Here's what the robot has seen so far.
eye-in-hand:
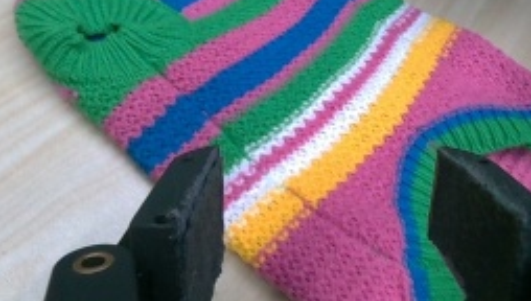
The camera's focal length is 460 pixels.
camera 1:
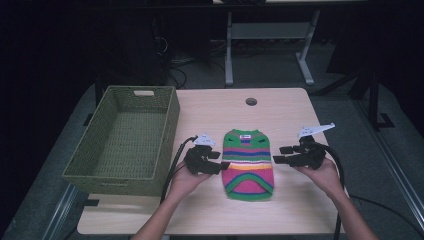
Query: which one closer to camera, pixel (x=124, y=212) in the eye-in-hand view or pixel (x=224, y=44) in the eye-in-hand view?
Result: pixel (x=124, y=212) in the eye-in-hand view
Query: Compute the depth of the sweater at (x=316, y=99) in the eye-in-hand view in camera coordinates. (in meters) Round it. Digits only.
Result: 0.19
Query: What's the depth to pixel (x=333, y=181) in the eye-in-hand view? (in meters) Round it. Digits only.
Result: 0.17
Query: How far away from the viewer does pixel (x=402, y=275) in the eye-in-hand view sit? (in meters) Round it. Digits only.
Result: 0.16
